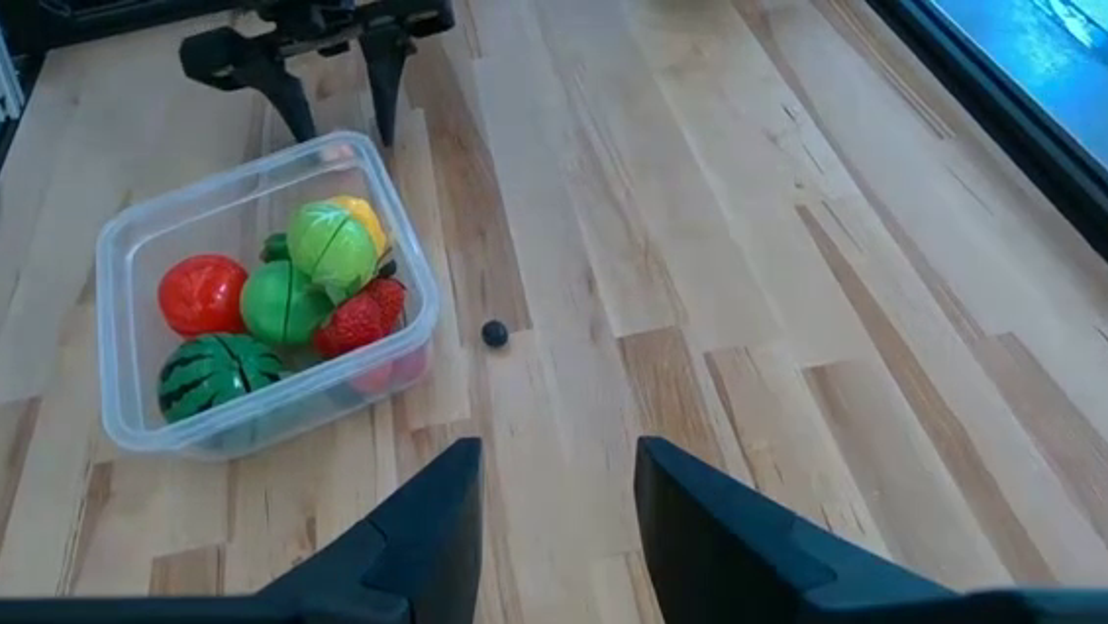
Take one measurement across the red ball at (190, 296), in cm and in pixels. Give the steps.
True span ≈ 4.8 cm
Opposite edges: (157, 296), (240, 296)
Apparent span = 240 − 157 = 83 px
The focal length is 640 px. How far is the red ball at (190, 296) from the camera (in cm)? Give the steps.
Distance = focal length × true span ÷ apparent span = 640 × 4.8 ÷ 83 = 37.0 cm
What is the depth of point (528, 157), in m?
0.47
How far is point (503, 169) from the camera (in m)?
0.46
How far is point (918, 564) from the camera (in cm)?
29.0
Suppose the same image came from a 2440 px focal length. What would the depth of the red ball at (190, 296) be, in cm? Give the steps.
Distance = focal length × true span ÷ apparent span = 2440 × 4.8 ÷ 83 = 141.1 cm
